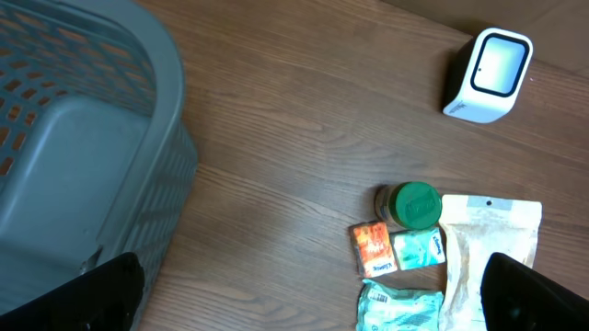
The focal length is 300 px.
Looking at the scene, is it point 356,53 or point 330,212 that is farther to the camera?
point 356,53

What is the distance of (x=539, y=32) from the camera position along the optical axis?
0.480 metres

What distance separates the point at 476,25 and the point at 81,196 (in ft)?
2.256

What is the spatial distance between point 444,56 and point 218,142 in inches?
16.42

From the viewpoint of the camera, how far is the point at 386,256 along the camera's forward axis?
1.445ft

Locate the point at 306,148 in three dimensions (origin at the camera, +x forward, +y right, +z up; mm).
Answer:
(483, 18, 29)

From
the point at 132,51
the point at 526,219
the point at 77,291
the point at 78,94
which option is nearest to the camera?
the point at 77,291

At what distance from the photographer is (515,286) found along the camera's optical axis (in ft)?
0.256

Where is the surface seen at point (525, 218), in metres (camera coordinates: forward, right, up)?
(0.466, 0.362, -0.082)

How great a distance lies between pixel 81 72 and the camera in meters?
0.328

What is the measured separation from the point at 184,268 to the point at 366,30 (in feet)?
1.609

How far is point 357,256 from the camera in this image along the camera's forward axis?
457mm

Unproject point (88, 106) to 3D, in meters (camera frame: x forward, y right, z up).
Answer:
(0.444, -0.309, 0.091)

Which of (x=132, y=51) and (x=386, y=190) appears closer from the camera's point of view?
(x=132, y=51)

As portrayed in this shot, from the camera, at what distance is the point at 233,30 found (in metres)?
0.499

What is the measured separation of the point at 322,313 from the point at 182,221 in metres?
0.255

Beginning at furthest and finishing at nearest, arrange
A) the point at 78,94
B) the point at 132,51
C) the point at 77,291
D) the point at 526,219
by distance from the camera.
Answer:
the point at 526,219 > the point at 78,94 > the point at 132,51 > the point at 77,291

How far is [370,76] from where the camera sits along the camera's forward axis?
1.666 feet

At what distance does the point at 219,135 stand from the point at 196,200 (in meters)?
0.108

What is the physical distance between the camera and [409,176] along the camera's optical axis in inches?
19.34

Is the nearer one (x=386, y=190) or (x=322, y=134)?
(x=386, y=190)

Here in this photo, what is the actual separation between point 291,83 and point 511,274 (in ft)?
1.485

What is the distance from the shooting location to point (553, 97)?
0.531 metres
